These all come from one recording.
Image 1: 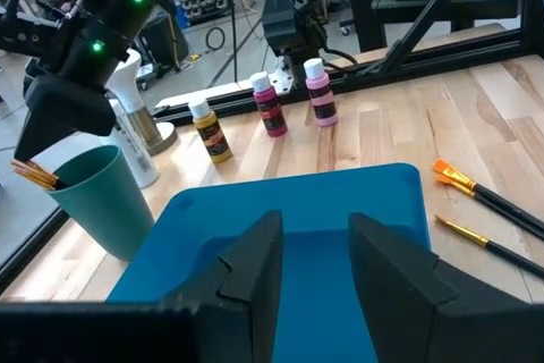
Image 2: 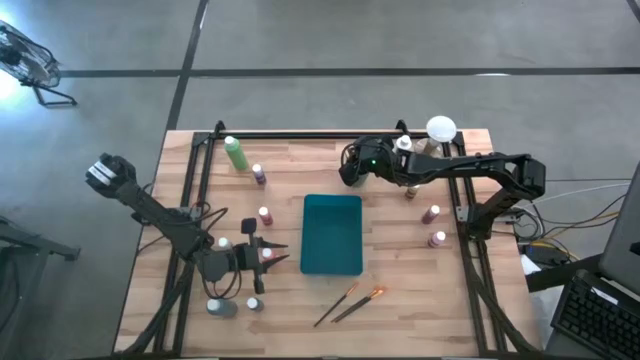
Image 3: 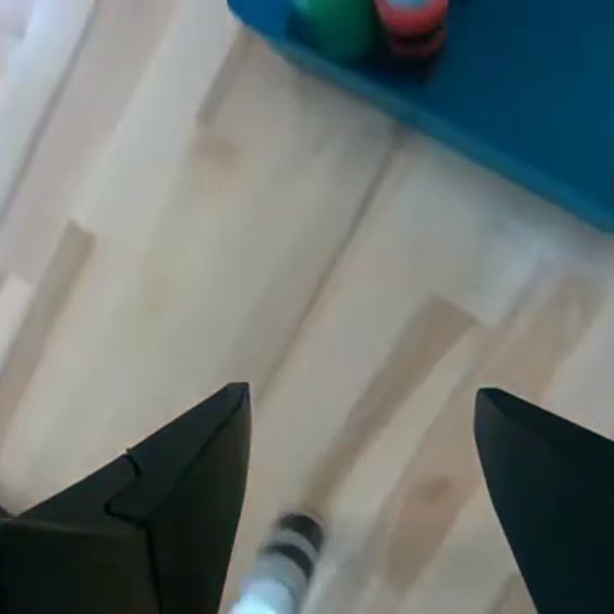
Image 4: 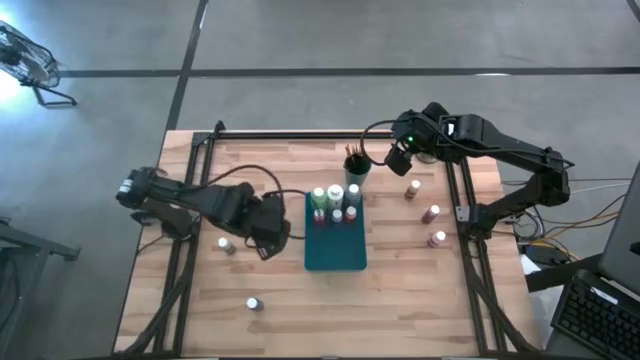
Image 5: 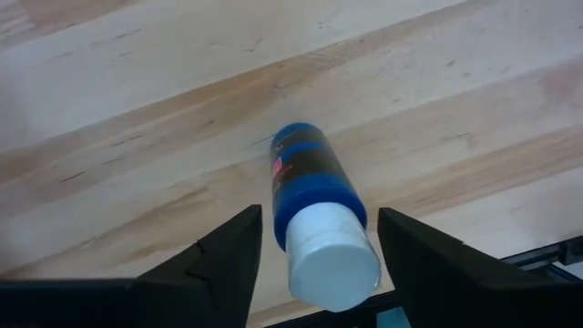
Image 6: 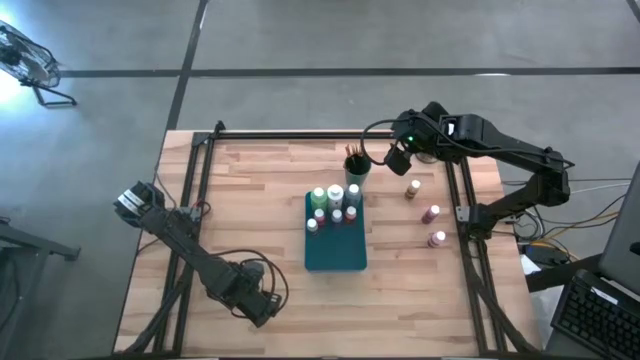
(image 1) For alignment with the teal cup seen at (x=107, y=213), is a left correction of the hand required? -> yes
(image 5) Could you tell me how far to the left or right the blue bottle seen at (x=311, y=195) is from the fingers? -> 0.4 centimetres to the left
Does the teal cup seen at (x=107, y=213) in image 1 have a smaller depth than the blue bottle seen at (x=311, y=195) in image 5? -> no
